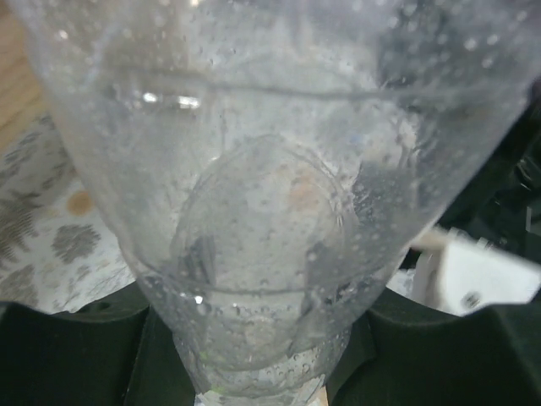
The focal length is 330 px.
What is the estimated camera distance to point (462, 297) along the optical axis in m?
0.15

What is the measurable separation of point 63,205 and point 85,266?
102 mm

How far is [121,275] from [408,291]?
378mm

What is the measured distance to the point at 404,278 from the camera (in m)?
0.44

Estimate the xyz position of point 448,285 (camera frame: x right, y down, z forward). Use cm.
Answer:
(8.9, 3.8, 15.8)

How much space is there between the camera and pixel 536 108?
0.574 ft

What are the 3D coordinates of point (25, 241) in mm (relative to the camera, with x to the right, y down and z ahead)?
(-323, 48, 444)

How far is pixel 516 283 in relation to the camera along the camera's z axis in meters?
0.16

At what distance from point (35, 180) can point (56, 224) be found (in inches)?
3.32

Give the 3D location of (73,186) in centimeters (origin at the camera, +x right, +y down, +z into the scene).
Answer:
(-27.8, -2.9, 48.2)

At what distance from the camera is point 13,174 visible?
486mm

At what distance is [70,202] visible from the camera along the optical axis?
0.47 m

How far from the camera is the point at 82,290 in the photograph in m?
0.42

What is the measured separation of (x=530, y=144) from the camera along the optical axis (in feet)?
0.58

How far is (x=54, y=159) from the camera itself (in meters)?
0.50

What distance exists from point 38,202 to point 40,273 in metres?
0.11
